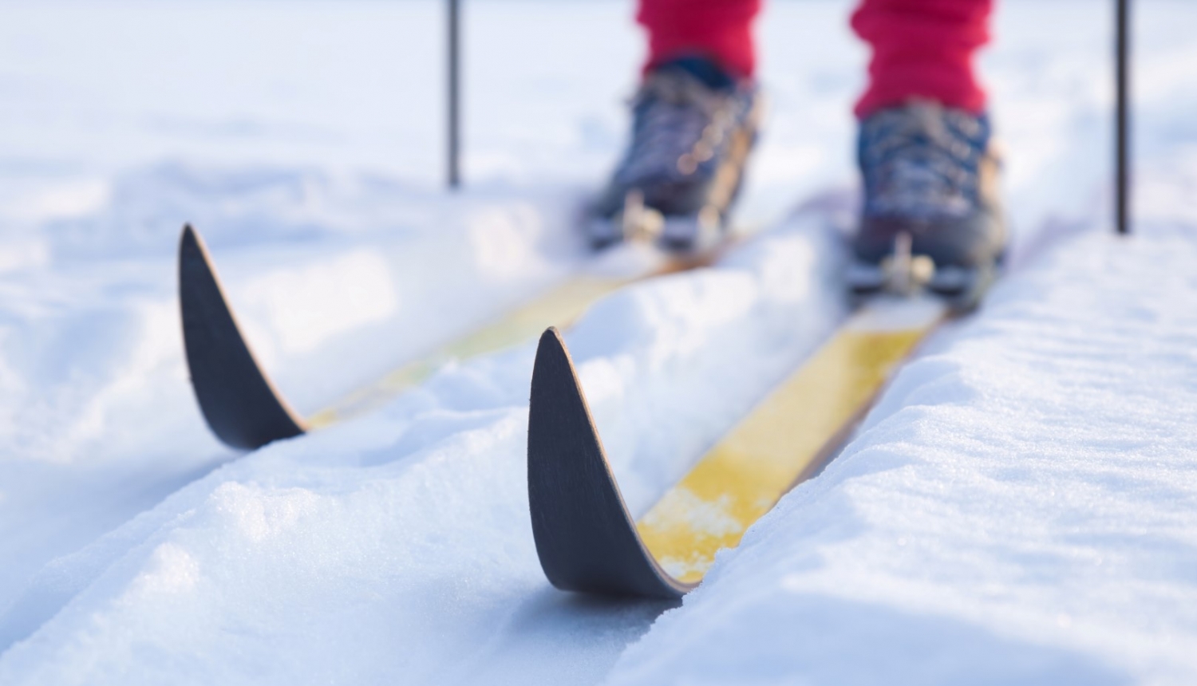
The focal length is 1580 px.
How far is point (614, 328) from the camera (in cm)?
97.7
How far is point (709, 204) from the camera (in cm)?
133.9
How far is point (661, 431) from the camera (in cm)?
92.1
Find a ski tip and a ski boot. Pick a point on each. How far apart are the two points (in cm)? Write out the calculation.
Ski tip: at (581, 492), depth ≈ 69.9 cm
Ski boot: at (928, 203), depth ≈ 119.2 cm
Difference in the image plane ≈ 30.9 cm
Depth difference = 119.2 − 69.9 = 49.3 cm
Straight-line distance = √(difference in the image plane² + depth difference²) = √(30.9² + 49.3²) = 58.2 cm
